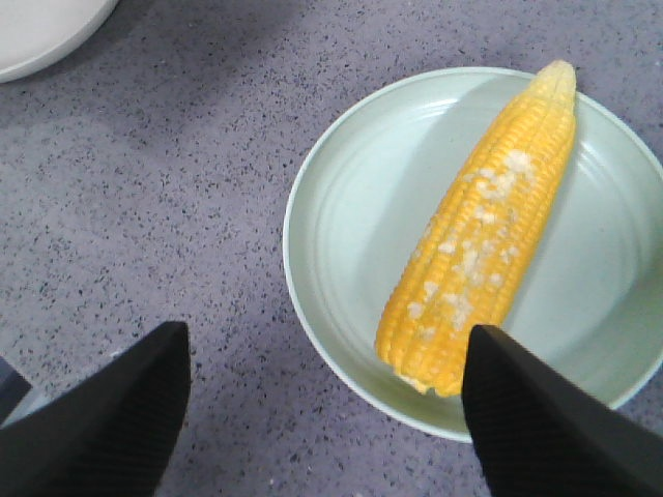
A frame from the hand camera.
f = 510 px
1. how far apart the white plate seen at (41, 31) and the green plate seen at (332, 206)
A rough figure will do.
Approx. 0.23 metres.
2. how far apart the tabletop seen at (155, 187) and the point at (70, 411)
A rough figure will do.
Approx. 0.24 metres.
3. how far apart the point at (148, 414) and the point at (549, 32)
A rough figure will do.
Approx. 0.32 metres.
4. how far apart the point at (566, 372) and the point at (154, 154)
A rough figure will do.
Approx. 0.25 metres.
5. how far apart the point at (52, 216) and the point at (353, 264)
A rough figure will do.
Approx. 0.18 metres.
